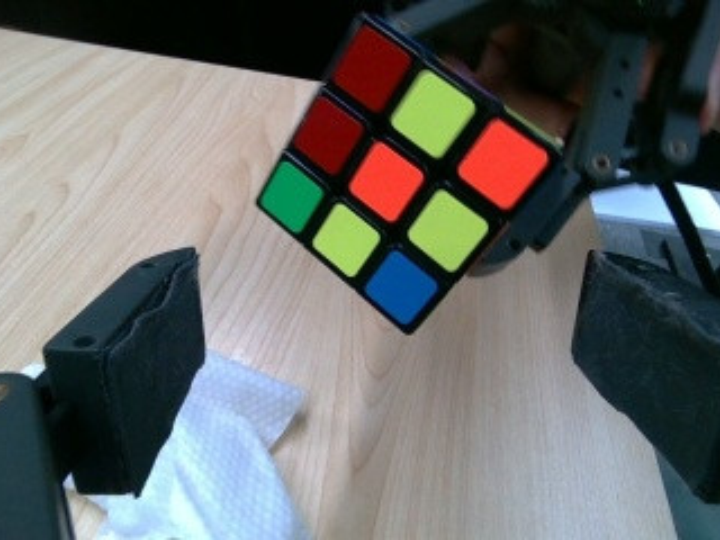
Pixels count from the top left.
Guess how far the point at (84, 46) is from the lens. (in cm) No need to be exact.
46

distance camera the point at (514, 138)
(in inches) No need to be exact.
4

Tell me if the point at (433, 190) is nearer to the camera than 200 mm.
Yes.

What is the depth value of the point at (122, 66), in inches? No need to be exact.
17

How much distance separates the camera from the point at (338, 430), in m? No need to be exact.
0.21

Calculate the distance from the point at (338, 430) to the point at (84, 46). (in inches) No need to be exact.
18

